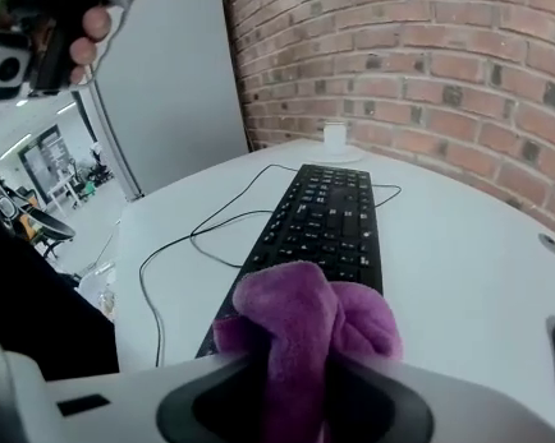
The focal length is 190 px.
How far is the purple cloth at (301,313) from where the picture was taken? 9.0 centimetres.
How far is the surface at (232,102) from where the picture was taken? 74.9 centimetres.
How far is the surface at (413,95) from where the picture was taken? 33.3 centimetres.
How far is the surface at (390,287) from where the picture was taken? 15.4 centimetres.
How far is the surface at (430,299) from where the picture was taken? 13.4 centimetres.
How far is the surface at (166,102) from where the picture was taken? 61.7 centimetres.
